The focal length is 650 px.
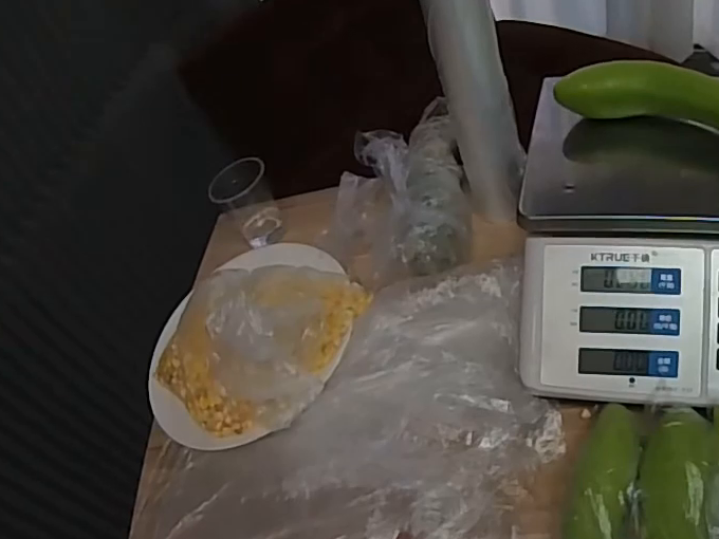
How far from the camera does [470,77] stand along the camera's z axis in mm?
545

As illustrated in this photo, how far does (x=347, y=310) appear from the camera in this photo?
626 mm

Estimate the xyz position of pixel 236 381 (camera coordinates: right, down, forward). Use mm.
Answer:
(-108, 91, 553)

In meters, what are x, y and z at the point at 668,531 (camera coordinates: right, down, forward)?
(0.199, 0.171, 0.366)

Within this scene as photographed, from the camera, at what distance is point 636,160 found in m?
0.500

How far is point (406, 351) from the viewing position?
0.585 metres

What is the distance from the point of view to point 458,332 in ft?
1.879

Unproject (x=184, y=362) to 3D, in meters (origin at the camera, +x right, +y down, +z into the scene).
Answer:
(-0.175, 0.081, 0.624)

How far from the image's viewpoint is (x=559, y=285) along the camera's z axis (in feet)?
1.604

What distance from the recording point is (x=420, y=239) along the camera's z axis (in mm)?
600

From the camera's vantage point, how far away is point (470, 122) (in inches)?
22.75

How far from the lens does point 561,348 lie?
0.481m
